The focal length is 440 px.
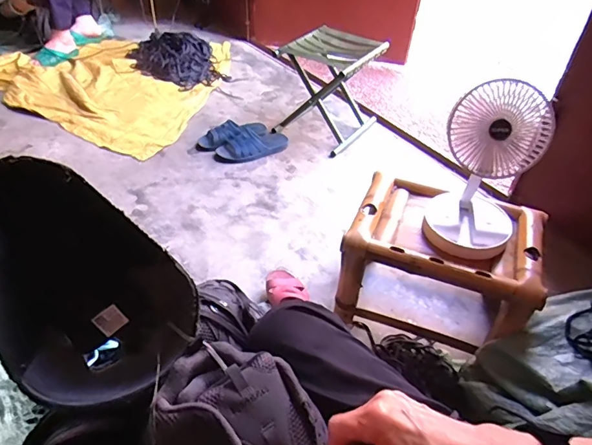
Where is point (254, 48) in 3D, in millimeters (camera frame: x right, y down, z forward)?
(-206, -856, 2184)

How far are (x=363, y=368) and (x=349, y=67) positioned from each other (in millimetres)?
1081

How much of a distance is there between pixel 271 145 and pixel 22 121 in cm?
92.0

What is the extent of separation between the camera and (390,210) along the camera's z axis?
931 mm

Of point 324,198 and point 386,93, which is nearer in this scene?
point 324,198

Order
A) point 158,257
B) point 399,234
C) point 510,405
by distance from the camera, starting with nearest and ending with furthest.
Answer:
1. point 158,257
2. point 510,405
3. point 399,234

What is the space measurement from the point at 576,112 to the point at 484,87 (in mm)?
600

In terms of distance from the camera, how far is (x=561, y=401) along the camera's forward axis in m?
0.69

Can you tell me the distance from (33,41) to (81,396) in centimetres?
222.5

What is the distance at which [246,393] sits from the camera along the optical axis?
1.236 feet

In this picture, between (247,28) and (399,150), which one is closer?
(399,150)

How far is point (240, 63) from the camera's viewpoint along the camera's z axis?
204.4cm

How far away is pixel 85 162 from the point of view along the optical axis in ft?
4.51

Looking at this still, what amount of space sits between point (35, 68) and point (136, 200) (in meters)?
1.04

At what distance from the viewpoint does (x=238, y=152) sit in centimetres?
145.1

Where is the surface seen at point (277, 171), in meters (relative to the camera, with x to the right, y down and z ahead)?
(-0.060, -0.164, 1.435)

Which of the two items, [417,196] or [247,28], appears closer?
[417,196]

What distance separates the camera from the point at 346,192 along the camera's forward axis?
53.32 inches

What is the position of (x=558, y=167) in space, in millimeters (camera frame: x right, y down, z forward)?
(813, -169, 1374)

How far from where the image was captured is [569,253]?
1159mm

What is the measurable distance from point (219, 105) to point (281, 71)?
416 millimetres

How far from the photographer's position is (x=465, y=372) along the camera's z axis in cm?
85.8

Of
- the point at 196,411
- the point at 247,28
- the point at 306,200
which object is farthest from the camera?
the point at 247,28
